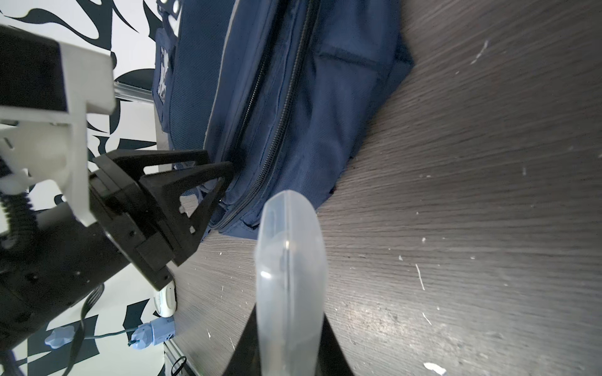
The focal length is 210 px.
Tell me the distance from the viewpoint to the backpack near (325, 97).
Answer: 14.0 cm
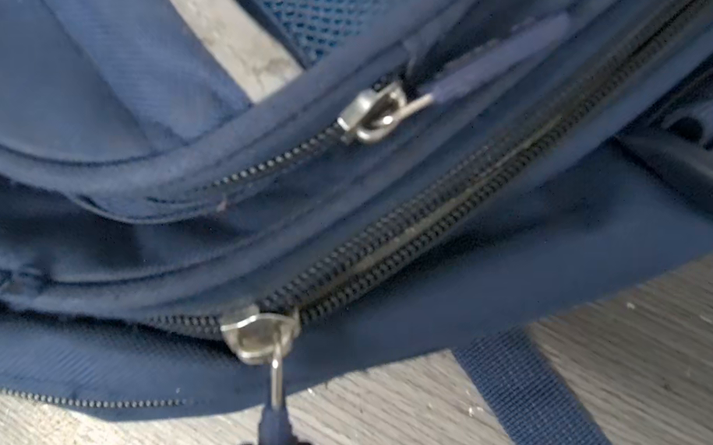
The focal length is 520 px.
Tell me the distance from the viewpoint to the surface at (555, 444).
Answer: 18.3 cm
